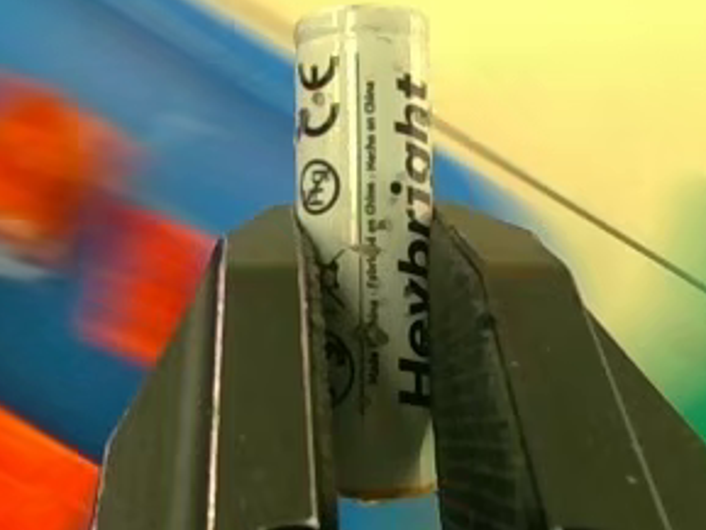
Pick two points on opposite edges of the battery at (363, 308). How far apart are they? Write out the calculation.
True size ≈ 4.6 cm
Edge pixels: (363, 6), (363, 494)
Size in pixels = 494 − 6 = 488 px
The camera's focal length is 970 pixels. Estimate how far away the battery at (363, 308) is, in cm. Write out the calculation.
Distance = focal length × true size / size in pixels = 970 × 4.6 / 488 = 9.1 cm
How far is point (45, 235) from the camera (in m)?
0.20
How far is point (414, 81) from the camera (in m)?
0.09
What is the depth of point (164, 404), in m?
0.07
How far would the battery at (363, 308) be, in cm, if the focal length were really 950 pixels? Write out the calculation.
Distance = focal length × true size / size in pixels = 950 × 4.6 / 488 = 9.0 cm
